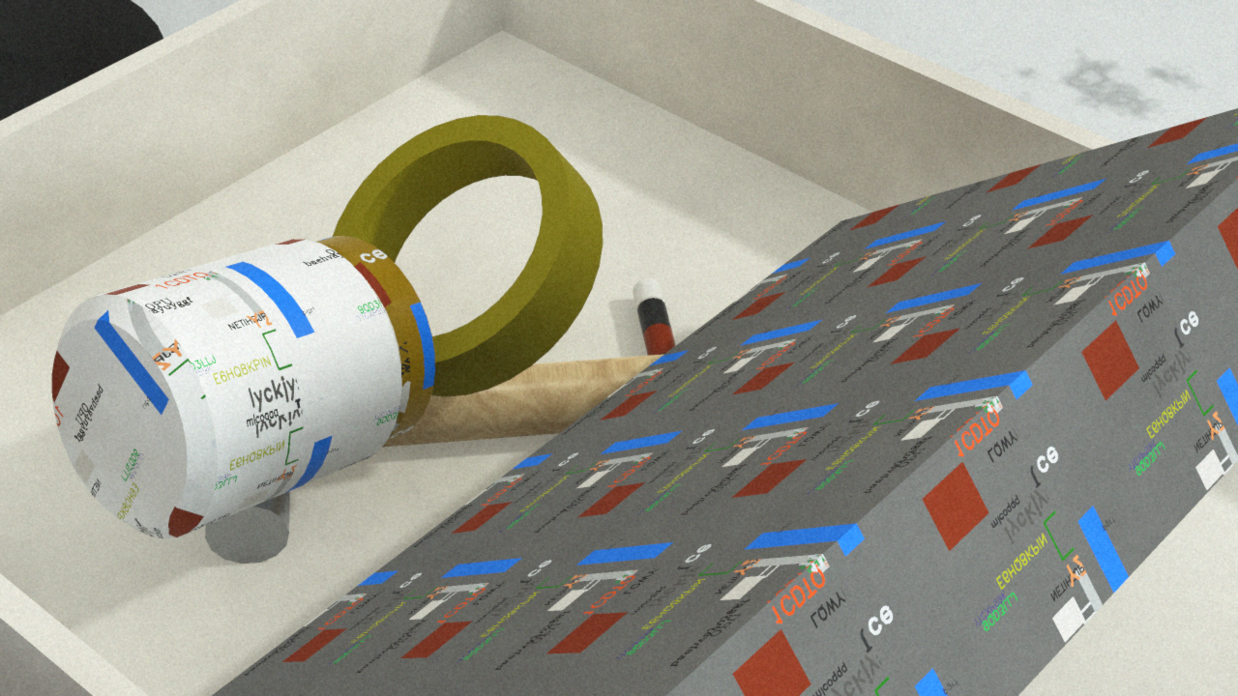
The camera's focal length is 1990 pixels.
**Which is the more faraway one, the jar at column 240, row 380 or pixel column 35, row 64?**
pixel column 35, row 64

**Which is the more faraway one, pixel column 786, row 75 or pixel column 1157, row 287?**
pixel column 786, row 75

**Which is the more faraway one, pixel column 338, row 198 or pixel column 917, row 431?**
pixel column 338, row 198

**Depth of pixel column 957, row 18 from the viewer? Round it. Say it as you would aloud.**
thirty-six inches

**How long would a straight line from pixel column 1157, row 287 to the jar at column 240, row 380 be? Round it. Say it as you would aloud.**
ten inches

